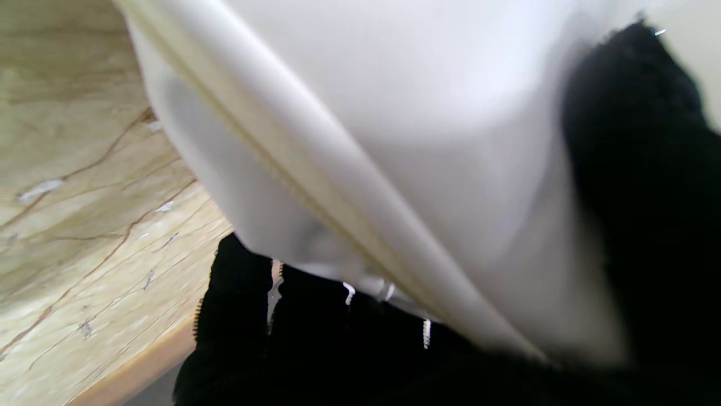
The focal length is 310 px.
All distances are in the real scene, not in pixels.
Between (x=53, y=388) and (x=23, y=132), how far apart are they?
266 millimetres

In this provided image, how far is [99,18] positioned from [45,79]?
19 mm

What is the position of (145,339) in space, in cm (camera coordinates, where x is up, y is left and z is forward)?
(-13.6, 21.4, 30.2)

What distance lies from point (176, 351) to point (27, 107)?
367 mm

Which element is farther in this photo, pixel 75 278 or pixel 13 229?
pixel 75 278

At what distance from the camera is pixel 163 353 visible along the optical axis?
34.3cm

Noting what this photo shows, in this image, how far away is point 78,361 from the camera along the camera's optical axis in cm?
21.9

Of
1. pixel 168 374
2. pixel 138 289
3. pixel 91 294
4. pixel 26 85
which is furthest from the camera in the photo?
pixel 168 374

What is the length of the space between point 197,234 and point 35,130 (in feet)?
0.437

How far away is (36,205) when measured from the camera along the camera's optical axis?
9.2 centimetres

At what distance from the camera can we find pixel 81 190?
10.1 centimetres

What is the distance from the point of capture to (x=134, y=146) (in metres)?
0.103

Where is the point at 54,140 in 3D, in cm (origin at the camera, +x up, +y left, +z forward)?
(1.7, 8.2, 8.1)

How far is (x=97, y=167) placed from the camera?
3.87 inches

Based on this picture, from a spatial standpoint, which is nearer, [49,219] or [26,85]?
[26,85]

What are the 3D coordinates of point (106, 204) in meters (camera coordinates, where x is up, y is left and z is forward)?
(-0.001, 0.096, 0.115)

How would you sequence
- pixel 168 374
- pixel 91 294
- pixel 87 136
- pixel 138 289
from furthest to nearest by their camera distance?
pixel 168 374
pixel 138 289
pixel 91 294
pixel 87 136

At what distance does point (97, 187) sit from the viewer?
105mm

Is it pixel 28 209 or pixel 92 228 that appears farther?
pixel 92 228

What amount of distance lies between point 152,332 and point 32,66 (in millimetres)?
319

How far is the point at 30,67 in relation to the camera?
0.064 m

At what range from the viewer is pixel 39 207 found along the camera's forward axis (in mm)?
94

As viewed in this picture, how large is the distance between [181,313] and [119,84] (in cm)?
31.7
